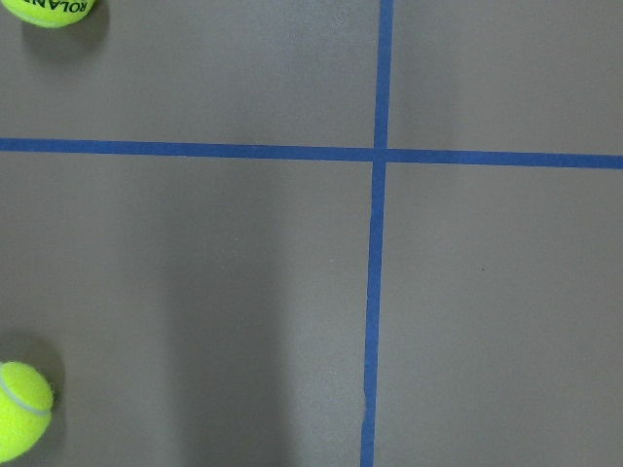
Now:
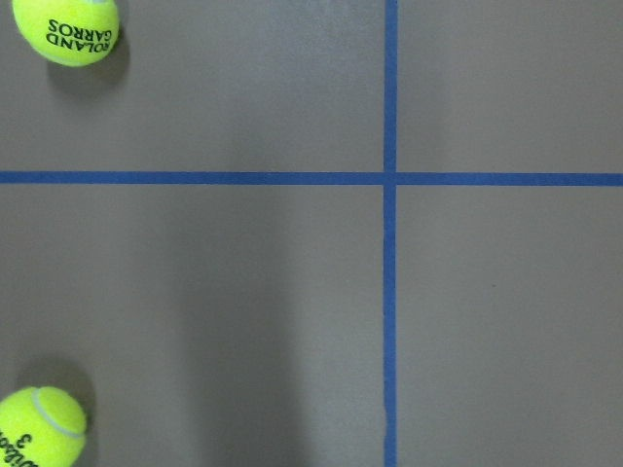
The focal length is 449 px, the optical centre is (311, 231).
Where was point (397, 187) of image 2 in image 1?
[387, 164]
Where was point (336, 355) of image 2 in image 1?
[318, 338]
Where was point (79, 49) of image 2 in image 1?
[53, 7]
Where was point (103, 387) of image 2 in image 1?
[75, 365]
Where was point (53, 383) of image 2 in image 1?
[20, 359]
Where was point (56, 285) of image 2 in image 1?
[28, 257]
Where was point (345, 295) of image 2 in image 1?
[329, 275]
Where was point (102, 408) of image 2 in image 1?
[73, 386]
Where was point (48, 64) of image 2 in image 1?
[22, 25]
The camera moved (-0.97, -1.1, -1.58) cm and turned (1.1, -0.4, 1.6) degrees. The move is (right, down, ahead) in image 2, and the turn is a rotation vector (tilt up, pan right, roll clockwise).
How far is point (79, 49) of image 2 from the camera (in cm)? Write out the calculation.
Match in image 1: (53, 7)
Lens distortion: small
With the camera's turn undone = (53, 7) rotated by (-1.1, 0.4, -1.6) degrees = (54, 26)
Parallax in x = 54 - 79 = -25 px
Pixels from centre = 54 - 311 = -257 px
Depth = (focal length * move right - pixels from centre * move ahead) / parallax = (449 * (-0.97) - (-257) * (-1.58)) / (-25) = (-435.53 - 406.06) / (-25) = -841.59 / (-25) = 33.7 cm
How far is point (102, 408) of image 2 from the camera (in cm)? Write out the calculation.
Match in image 1: (73, 386)
Lens distortion: small
With the camera's turn undone = (73, 386) rotated by (-1.1, 0.4, -1.6) degrees = (80, 402)
Parallax in x = 80 - 102 = -22 px
Pixels from centre = 80 - 311 = -231 px
Depth = (focal length * move right - pixels from centre * move ahead) / parallax = (449 * (-0.97) - (-231) * (-1.58)) / (-22) = (-435.53 - 364.98) / (-22) = -800.51 / (-22) = 36.4 cm
